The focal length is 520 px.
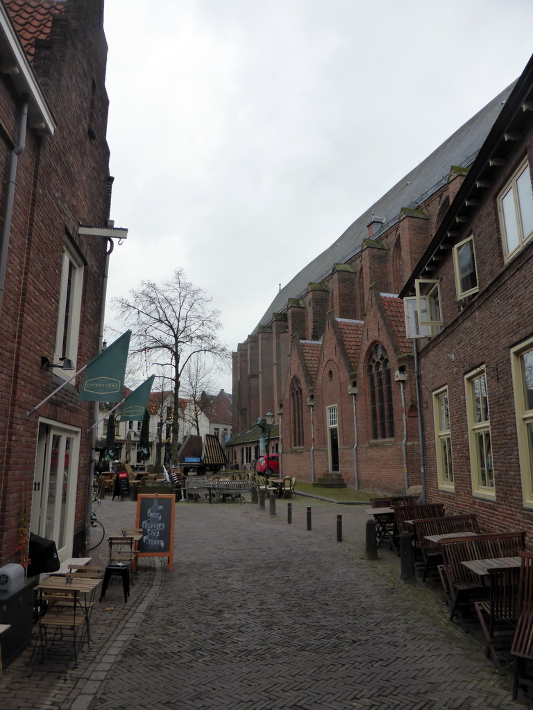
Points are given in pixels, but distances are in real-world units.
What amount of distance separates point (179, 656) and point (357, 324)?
25.0 meters

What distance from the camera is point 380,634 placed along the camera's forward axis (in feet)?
18.6

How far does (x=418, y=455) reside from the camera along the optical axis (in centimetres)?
2045

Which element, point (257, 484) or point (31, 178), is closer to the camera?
point (31, 178)

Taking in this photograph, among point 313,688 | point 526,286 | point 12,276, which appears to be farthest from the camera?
point 526,286

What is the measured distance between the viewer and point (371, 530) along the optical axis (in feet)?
32.5

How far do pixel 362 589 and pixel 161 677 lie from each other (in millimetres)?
3832

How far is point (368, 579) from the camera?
27.0 ft

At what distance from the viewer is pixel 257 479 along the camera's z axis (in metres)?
25.1

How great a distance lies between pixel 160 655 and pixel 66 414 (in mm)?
4161

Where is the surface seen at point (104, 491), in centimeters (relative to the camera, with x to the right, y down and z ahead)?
(-738, 624, 2386)

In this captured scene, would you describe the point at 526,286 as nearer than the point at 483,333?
Yes

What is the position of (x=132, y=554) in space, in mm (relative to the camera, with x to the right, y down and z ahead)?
(-2222, 3301, 8664)

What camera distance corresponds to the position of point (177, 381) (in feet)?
99.3

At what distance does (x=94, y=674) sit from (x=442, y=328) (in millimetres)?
9395

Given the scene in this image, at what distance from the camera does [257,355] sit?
57.6 meters

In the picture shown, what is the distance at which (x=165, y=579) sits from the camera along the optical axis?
8477 millimetres

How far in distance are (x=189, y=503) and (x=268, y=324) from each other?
3670 centimetres

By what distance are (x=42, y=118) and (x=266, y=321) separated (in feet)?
189

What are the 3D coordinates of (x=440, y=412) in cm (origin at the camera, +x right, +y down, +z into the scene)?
(407, 136, 1227)

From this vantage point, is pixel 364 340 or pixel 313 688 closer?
pixel 313 688

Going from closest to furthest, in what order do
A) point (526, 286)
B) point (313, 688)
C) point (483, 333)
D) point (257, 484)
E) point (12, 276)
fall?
point (313, 688) → point (12, 276) → point (526, 286) → point (483, 333) → point (257, 484)

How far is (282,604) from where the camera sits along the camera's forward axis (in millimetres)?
6902
